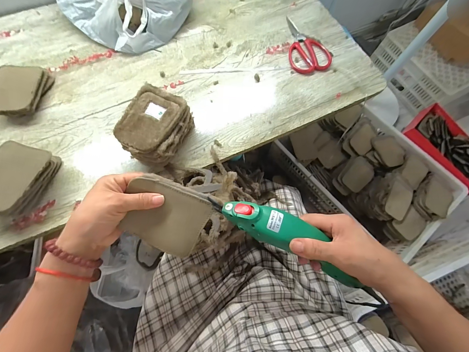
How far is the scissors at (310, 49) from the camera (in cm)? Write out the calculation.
Opposite edges: (286, 18), (332, 56)
Actual size parallel to the image plane: about 14.9 cm
Size in pixels = sqrt((332 - 286)^2 + (56 - 18)^2) = 60 px
Focal length: about 220 px
Distance = focal length * actual size / size in pixels = 220 * 14.9 / 60 = 54.6 cm
